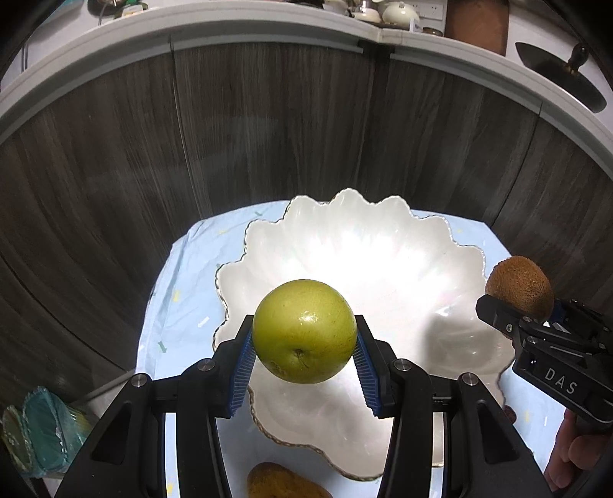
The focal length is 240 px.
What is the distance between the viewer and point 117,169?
0.242 m

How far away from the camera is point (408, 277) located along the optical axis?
266mm

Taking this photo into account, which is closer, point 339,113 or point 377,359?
point 377,359

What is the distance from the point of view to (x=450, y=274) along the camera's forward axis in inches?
9.60

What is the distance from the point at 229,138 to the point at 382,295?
0.332 m

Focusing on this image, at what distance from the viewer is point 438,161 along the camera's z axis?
42.0 cm

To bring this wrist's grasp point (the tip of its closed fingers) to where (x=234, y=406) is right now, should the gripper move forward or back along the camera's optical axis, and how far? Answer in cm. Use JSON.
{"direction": "back", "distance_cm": 6.7}

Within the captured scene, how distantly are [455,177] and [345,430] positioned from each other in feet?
1.624

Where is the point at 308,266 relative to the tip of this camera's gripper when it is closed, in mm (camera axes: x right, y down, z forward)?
(5, -28, 130)

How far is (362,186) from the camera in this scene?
64.1 cm

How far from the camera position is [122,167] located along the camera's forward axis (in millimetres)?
247

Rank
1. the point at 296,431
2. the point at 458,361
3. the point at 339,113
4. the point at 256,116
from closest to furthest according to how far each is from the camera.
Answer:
the point at 296,431 → the point at 458,361 → the point at 256,116 → the point at 339,113

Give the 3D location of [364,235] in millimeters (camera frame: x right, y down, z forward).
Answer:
(74, -31, 277)

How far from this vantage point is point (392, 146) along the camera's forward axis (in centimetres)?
49.4

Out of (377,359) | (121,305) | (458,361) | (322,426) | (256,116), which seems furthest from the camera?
(121,305)

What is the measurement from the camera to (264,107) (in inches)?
13.35

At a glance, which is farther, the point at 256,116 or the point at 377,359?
the point at 256,116

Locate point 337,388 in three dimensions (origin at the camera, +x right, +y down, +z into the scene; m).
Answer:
(0.030, 0.112, 0.183)

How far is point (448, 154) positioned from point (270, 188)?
1.271ft

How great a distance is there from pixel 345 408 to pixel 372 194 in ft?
1.881

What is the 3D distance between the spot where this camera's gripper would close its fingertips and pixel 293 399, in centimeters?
7.9

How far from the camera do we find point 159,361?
0.183m

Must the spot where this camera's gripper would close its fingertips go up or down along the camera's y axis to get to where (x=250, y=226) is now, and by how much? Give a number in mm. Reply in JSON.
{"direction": "up", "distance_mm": 66}

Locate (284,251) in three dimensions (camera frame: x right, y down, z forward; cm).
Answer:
(-1.9, -0.9, 24.4)

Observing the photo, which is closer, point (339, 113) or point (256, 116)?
point (256, 116)

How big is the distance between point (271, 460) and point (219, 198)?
0.403 m

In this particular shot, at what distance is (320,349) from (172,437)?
17.8 cm
